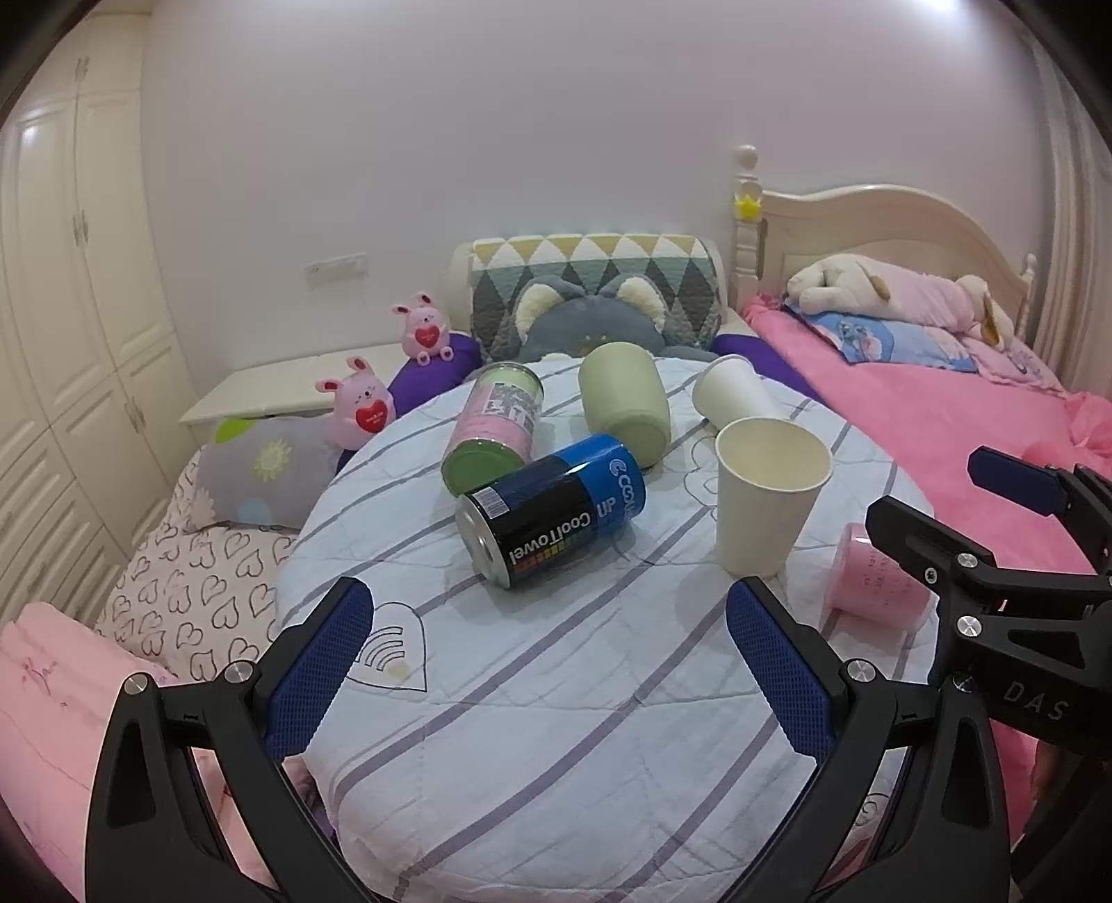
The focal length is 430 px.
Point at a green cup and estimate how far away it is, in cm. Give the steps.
Position in the image: (619, 380)
Endpoints: (585, 416), (666, 396)
Apparent span = sqrt((666 - 585)**2 + (416 - 396)**2) = 83 px
Physical span ~ 7.1 cm
Depth = focal length * physical span / apparent span = 430 * 7.1 / 83 = 36.8 cm
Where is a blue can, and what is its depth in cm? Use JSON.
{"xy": [519, 525], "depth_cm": 23.6}
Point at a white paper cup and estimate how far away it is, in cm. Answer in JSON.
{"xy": [773, 468], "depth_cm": 24.7}
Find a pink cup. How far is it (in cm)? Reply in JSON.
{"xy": [867, 584], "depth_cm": 18.6}
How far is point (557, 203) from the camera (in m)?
1.080
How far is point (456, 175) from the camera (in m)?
1.030
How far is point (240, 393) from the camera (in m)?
1.211
